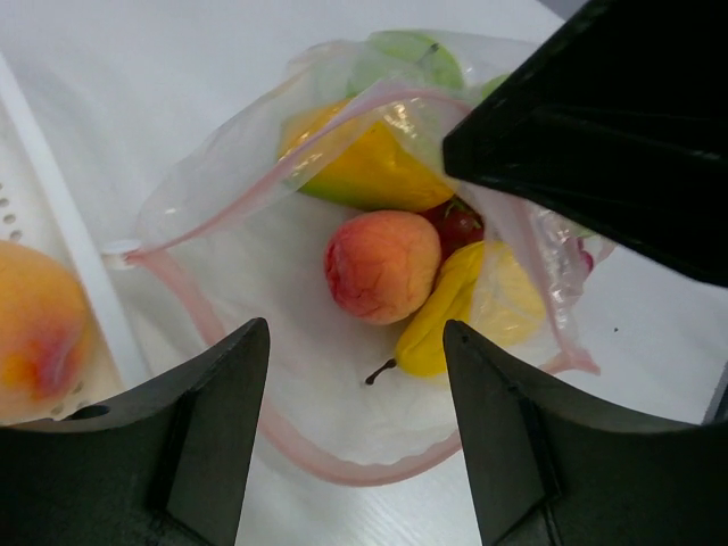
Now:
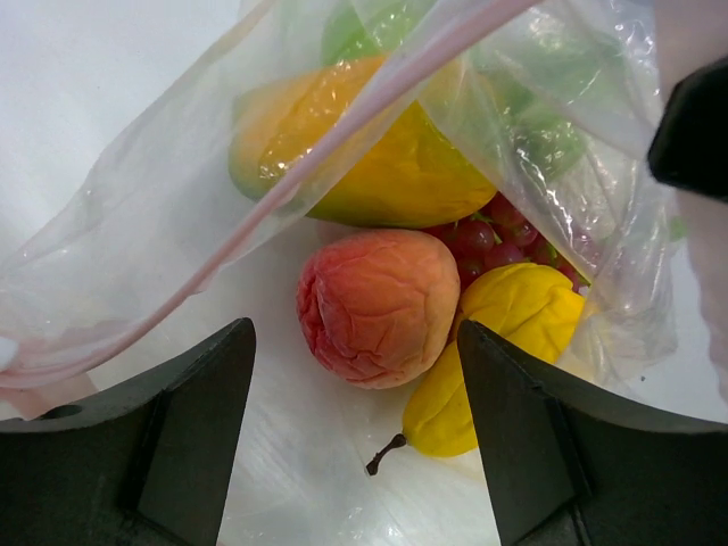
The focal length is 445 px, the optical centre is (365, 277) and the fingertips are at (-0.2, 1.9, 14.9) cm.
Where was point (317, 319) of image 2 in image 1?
[336, 273]
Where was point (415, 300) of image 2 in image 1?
[399, 254]
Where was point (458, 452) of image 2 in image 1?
[433, 371]
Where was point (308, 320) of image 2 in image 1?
[331, 276]
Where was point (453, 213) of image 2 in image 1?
[425, 200]
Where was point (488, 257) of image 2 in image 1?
[468, 238]
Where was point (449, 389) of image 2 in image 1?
[428, 326]
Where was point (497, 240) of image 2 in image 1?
[476, 226]
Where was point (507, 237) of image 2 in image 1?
[484, 223]
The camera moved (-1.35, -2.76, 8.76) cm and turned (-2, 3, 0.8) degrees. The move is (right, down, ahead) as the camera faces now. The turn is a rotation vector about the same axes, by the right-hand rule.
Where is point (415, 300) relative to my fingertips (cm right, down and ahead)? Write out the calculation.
Same point in image 1: (399, 254)
Lens distortion: small
Without the rotation = (399, 254) rotated by (2, -3, -0.8) degrees = (375, 238)
Disparity in y = 238 − 300 = -62 px
Pixels from centre = 238 − 277 = -39 px
Depth = (focal length × move down − pixels from centre × move ahead) ÷ disparity = (445 × (-2.76) − (-39) × 8.76) ÷ (-62) = (-1228.2 − (-341.64)) ÷ (-62) = -886.56 ÷ (-62) = 14.3 cm
Right of the camera = (x − centre x) × depth ÷ focal length = (415 − 365) × 14.3 ÷ 445 = 1.6 cm
Down from the camera = (y − centre y) × depth ÷ focal length = (300 − 277) × 14.3 ÷ 445 = 0.7 cm
Offset = (right, down, depth) − fingertips = (1.6, 0.7, 14.3) − (-0.2, 1.9, 14.9) = (1.8, -1.2, -0.6) cm
Is that point where the fingertips would close? maybe
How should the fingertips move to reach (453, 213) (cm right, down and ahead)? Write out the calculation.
Same point in image 1: (425, 200)
Lens distortion: small
Without the rotation = (425, 200) rotated by (2, -3, -0.8) degrees = (401, 184)
Disparity in x = 401 − 453 = -52 px
Pixels from centre = 401 − 365 = 36 px
Depth = (focal length × move right − pixels from centre × move ahead) ÷ disparity = (445 × (-1.35) − 36 × 8.76) ÷ (-52) = (-600.75 − 315.36) ÷ (-52) = -916.11 ÷ (-52) = 17.6 cm
Right of the camera = (x − centre x) × depth ÷ focal length = (453 − 365) × 17.6 ÷ 445 = 3.5 cm
Down from the camera = (y − centre y) × depth ÷ focal length = (213 − 277) × 17.6 ÷ 445 = -2.5 cm
Offset = (right, down, depth) − fingertips = (3.5, -2.5, 17.6) − (-0.2, 1.9, 14.9) = (3.7, -4.4, 2.7) cm
Is that point where the fingertips would close? no
